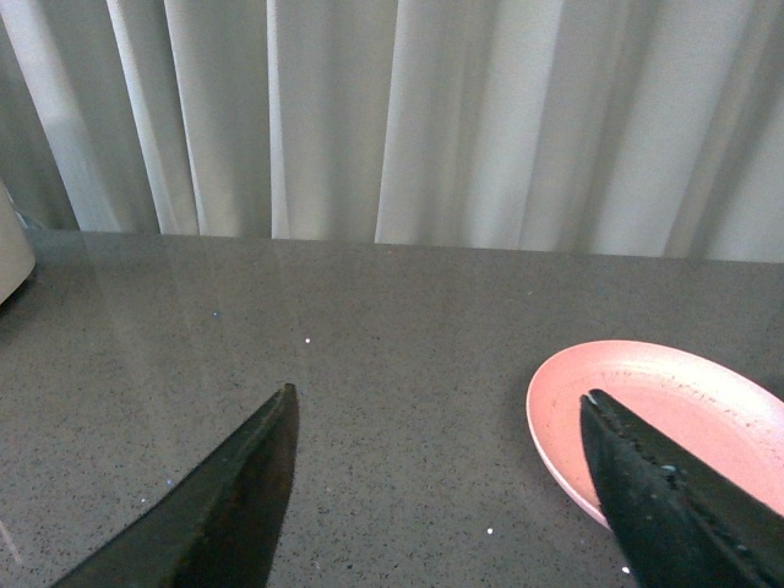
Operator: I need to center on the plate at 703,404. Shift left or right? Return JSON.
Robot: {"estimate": "right"}
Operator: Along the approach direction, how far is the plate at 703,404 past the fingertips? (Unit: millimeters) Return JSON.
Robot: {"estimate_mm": 254}
